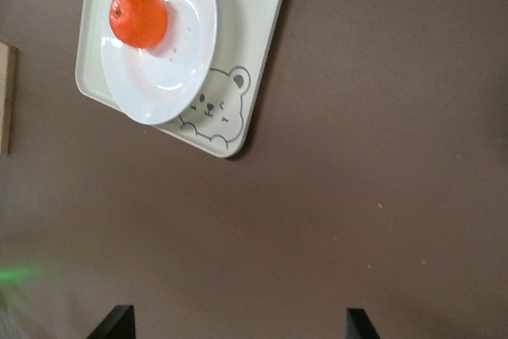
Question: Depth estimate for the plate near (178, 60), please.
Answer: The depth is 48.2cm.

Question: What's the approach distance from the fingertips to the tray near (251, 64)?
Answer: Roughly 27.7cm.

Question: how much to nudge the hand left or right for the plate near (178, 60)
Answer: 10.6cm left, more or less.

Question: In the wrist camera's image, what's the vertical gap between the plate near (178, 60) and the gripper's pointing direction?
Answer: Should be 19.0cm up.

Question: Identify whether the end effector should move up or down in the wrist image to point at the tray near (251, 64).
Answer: Up in the wrist-cam view.

